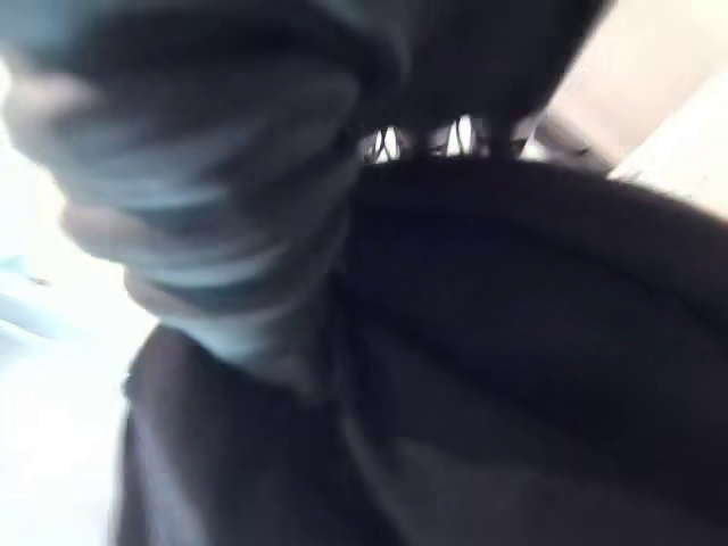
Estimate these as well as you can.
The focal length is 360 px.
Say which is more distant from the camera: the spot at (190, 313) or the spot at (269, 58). The spot at (190, 313), I'd say.
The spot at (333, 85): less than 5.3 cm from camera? No
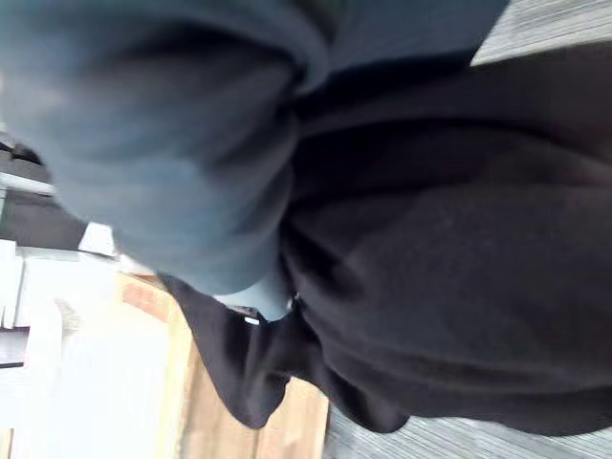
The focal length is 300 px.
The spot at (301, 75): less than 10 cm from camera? Yes
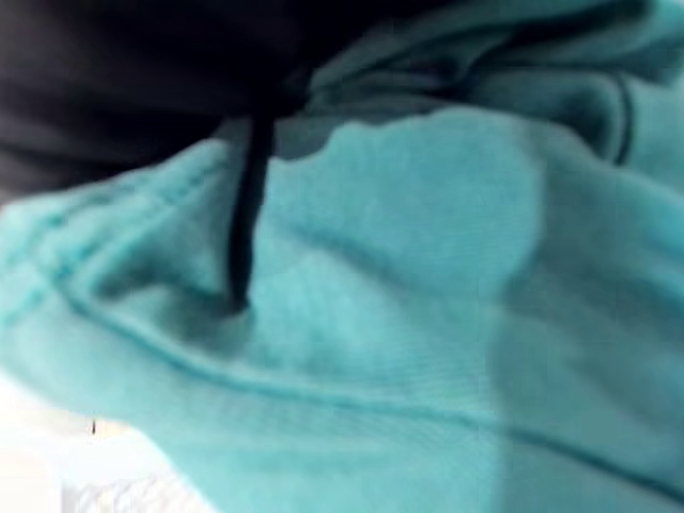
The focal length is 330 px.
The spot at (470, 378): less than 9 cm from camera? Yes
